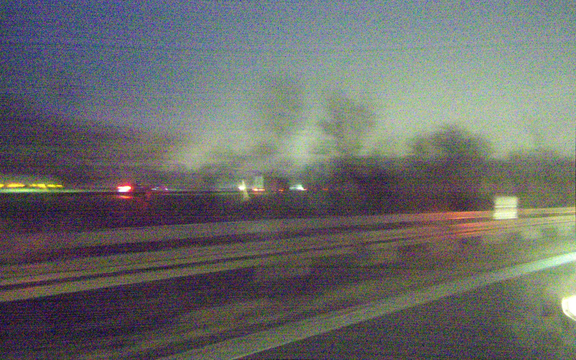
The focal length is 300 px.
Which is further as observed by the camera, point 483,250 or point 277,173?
point 277,173

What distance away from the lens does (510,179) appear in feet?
67.2

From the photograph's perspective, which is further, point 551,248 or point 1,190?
point 551,248

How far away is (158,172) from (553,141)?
27.2m

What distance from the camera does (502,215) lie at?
23.7ft

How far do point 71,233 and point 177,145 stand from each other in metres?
3.24

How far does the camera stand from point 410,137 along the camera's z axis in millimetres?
24650

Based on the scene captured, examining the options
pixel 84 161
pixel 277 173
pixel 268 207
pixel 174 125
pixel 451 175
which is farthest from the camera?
pixel 451 175

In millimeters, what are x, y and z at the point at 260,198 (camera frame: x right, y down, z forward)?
(-1136, 589, 11175)

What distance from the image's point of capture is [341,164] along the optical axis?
15.5 meters

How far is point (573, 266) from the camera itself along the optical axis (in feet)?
17.9

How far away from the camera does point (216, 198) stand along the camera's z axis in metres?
11.2

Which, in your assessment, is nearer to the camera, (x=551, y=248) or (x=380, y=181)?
(x=551, y=248)

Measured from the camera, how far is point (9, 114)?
589 cm

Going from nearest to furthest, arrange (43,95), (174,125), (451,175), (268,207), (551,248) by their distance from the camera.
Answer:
(43,95) < (551,248) < (174,125) < (268,207) < (451,175)

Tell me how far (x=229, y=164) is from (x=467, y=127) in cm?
2306

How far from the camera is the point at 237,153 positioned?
36.9 feet

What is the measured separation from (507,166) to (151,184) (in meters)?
22.1

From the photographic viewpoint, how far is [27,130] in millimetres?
6148

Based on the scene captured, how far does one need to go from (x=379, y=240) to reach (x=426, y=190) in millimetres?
11164

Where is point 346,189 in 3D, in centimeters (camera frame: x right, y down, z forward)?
(251, 33, 1308)

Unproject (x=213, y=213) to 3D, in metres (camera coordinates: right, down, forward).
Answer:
(-2.87, 1.11, 11.04)

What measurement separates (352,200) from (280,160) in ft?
15.5
